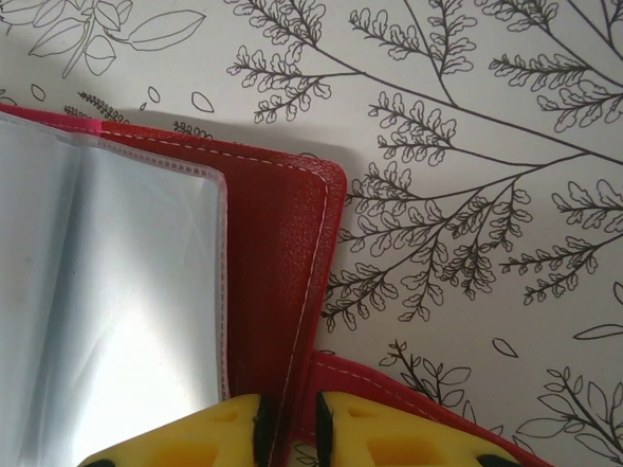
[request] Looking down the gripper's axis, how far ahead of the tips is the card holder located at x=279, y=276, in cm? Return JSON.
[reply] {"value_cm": 1.2}
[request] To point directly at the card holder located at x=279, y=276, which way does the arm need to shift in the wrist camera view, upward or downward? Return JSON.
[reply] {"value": "up"}
